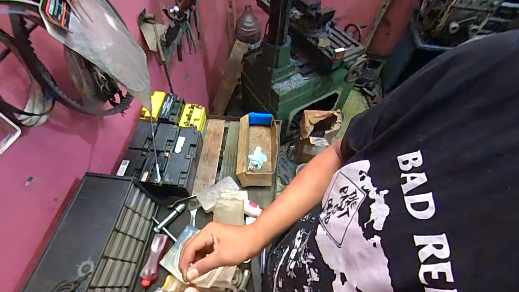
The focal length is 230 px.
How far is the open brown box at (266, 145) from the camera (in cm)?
84.5
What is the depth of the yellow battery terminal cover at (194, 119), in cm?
87.0
